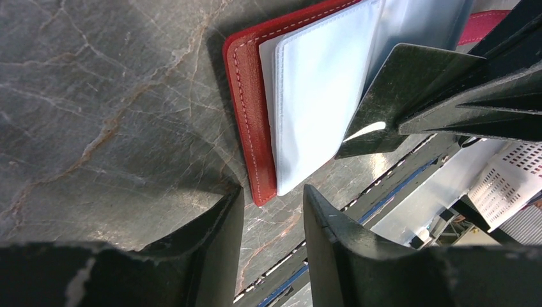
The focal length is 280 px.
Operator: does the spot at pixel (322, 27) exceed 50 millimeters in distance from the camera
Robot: Yes.
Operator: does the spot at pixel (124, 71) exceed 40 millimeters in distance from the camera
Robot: Yes.
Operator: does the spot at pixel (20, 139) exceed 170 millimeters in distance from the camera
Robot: No.
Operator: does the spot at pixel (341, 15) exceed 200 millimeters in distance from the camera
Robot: No.
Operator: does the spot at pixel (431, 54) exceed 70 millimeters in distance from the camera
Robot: Yes.
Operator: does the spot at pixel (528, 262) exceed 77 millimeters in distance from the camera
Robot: No.
